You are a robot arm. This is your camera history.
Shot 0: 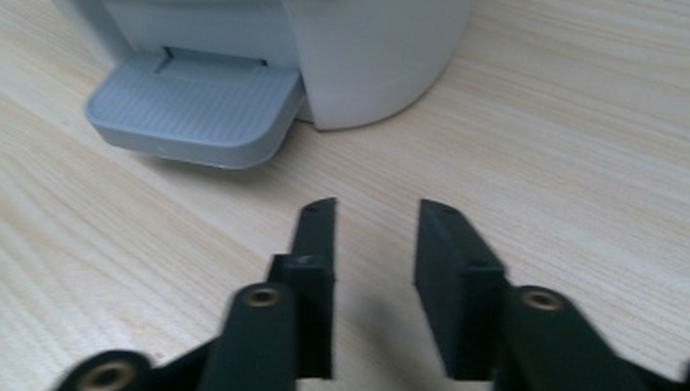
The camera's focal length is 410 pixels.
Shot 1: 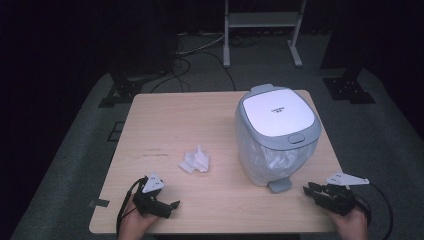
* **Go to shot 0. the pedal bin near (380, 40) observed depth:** 121 mm
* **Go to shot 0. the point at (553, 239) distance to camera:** 129 mm
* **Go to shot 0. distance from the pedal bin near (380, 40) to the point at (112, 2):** 85 mm
